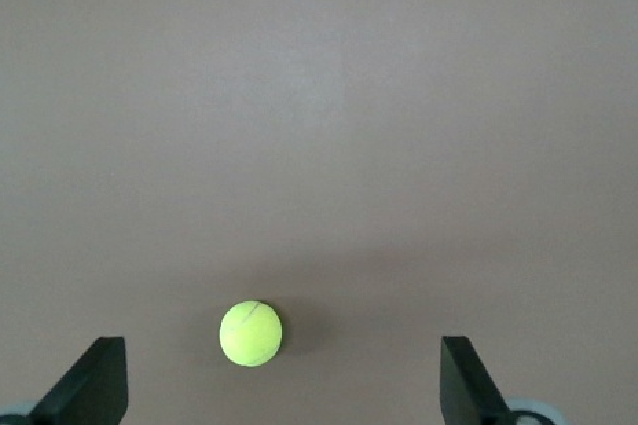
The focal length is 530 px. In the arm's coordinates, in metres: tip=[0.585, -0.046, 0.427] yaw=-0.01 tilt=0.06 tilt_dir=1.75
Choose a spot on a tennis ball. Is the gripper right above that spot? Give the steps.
Tennis ball: pixel (252, 325)
Spot straight below the gripper: (315, 192)
Gap right in the picture ~ -0.068 m
Gap up in the picture ~ -0.134 m
Picture right, in the arm's axes = (cos(yaw), sin(yaw)) = (cos(-0.01), sin(-0.01)) = (1.000, -0.010)
Picture up, in the arm's axes = (-sin(yaw), cos(yaw)) = (0.010, 1.000)
Move = gap right * picture right + gap up * picture up = -0.068 * (1.000, -0.010) + (-0.134) * (0.010, 1.000) = (-0.069, -0.133) m
Goal = tip + move = (0.585, -0.046) + (-0.069, -0.133) = (0.516, -0.179) m
Distance to move = sqrt((-0.069)**2 + (-0.133)**2) = 0.150 m
Lined up (within 0.02 m)? 0.150 >= 0.02, so no
